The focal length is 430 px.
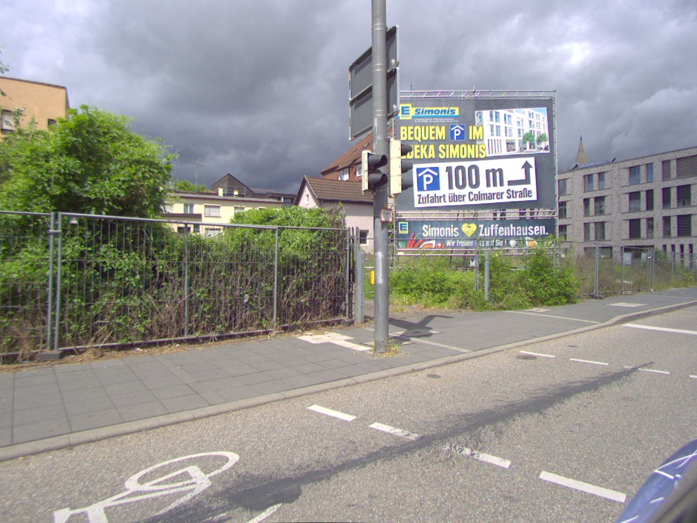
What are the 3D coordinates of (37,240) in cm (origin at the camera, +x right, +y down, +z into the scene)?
(-459, -29, 609)

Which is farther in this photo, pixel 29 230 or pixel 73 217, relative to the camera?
pixel 29 230

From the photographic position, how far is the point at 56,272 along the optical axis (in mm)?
5858

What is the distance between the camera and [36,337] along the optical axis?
575cm

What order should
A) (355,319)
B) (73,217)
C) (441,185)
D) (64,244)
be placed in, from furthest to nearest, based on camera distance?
(441,185), (355,319), (64,244), (73,217)

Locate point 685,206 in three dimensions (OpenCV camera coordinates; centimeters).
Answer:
(3950, -619, 5355)

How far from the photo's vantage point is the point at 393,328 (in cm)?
876

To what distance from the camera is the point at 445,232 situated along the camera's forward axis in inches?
645

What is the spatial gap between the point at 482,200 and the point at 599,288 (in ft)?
17.2

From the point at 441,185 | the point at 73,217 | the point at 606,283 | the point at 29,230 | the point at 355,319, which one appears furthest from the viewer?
the point at 606,283

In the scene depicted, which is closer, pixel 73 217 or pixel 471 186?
pixel 73 217

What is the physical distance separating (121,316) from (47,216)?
1830mm

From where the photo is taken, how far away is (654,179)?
184ft

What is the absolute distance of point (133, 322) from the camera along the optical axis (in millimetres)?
6433

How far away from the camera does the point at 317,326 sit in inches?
340

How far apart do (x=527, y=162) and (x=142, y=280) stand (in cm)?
1447

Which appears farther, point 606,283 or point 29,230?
point 606,283

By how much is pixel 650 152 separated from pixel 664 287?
43821mm

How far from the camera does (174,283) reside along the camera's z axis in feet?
22.6

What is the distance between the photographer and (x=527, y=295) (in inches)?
510

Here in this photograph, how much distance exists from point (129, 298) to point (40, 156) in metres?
2.46

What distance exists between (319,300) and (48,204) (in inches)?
193

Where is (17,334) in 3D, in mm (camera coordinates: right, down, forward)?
(-4475, 956, 5582)
